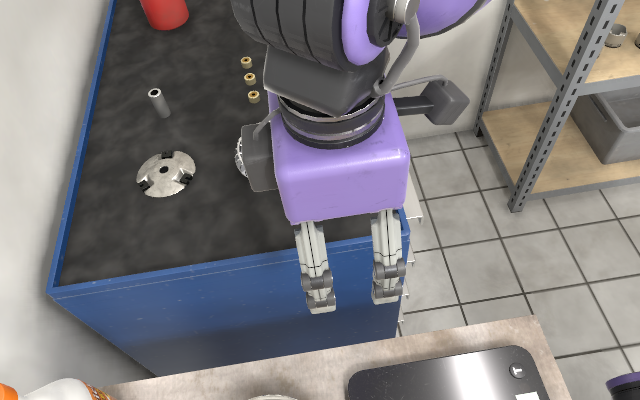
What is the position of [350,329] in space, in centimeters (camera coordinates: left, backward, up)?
(-5.4, -82.4, -22.9)

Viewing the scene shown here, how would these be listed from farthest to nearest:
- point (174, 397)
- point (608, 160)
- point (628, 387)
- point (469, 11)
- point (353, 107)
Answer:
point (608, 160)
point (628, 387)
point (174, 397)
point (469, 11)
point (353, 107)

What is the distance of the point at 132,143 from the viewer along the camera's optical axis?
725 mm

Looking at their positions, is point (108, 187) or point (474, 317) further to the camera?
point (474, 317)

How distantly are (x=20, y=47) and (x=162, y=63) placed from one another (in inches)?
9.43

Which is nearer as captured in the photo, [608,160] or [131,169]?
[131,169]

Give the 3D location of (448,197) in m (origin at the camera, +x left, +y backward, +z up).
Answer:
(-0.459, -1.663, 0.009)

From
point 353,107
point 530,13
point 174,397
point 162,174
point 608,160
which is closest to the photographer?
point 353,107

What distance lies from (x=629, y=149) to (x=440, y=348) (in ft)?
4.31

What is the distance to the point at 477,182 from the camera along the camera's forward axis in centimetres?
169.0

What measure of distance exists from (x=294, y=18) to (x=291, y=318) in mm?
610

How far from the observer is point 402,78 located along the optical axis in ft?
5.18

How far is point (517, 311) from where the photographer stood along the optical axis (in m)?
1.41

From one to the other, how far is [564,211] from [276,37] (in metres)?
1.62

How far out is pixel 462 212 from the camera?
1.62 metres

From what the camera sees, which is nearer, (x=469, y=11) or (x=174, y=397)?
(x=469, y=11)

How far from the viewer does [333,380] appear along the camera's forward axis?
564mm

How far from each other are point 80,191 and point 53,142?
0.268 feet

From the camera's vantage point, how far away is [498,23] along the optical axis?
1.45 meters

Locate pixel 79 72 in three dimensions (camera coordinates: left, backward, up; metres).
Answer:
(0.412, -0.797, 0.218)

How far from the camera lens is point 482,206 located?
1.63 metres

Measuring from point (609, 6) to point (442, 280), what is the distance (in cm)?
86.2

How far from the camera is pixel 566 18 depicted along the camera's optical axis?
4.250 feet
